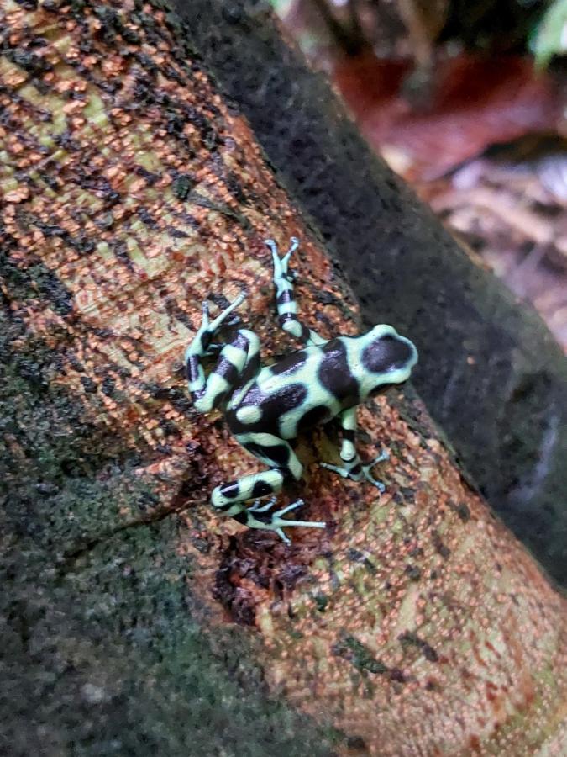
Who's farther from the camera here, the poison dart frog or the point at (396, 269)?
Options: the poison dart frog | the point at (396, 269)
the point at (396, 269)
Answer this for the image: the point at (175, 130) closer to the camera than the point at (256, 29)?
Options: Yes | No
Yes
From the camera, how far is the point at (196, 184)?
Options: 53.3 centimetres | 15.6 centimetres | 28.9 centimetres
15.6 centimetres
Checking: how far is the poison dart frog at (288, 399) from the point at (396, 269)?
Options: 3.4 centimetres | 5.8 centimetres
5.8 centimetres
